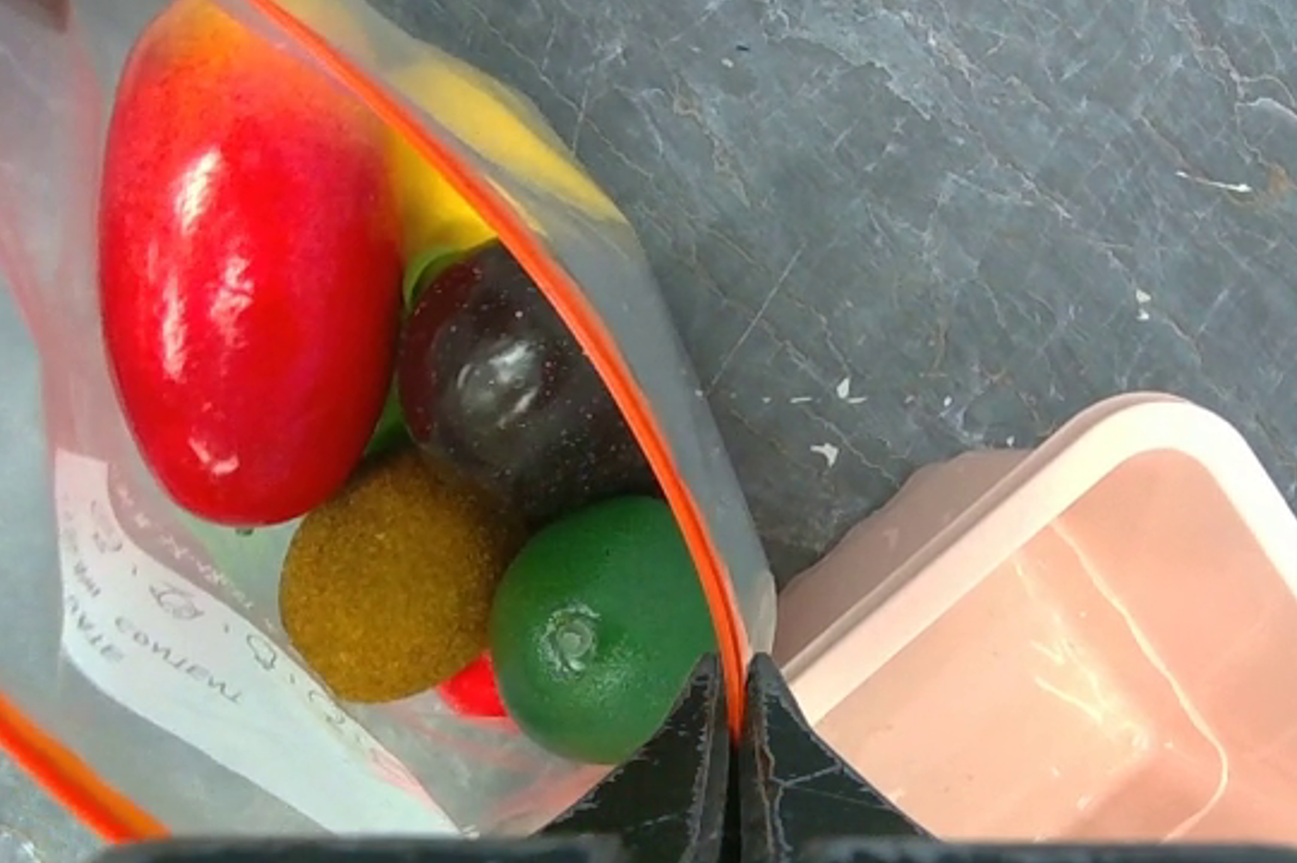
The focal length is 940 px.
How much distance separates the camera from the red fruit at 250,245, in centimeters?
19
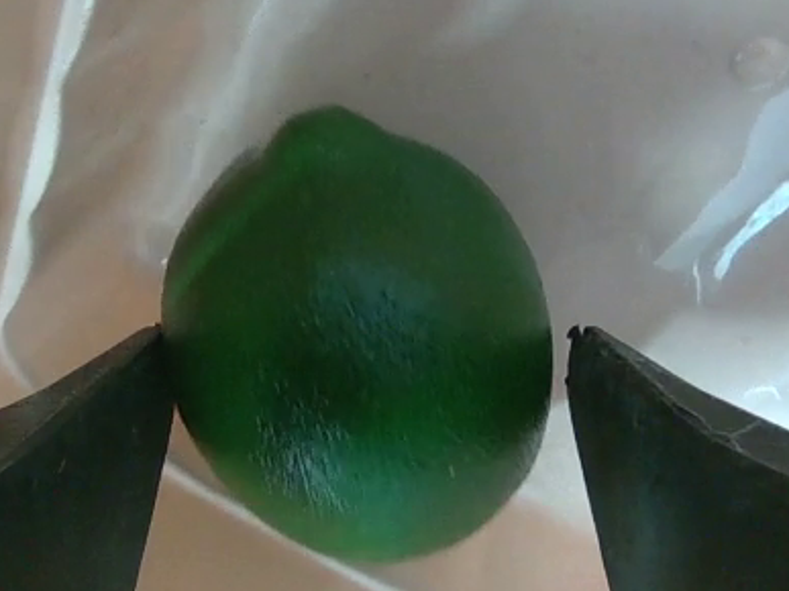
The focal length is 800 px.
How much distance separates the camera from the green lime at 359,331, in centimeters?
12
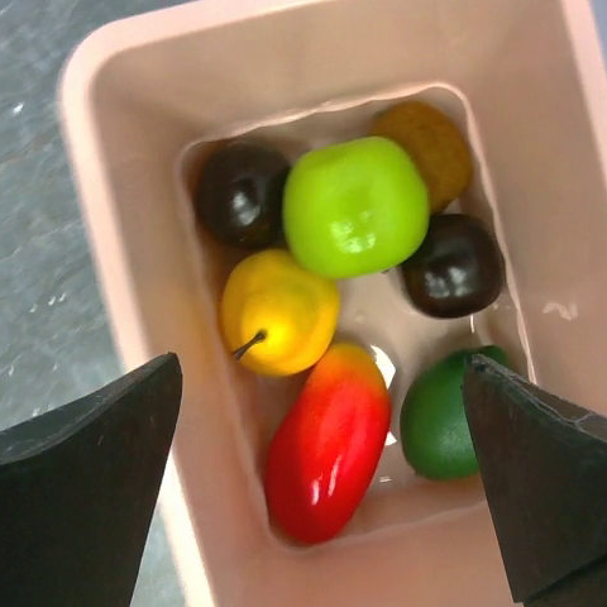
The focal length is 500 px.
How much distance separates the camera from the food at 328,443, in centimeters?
28
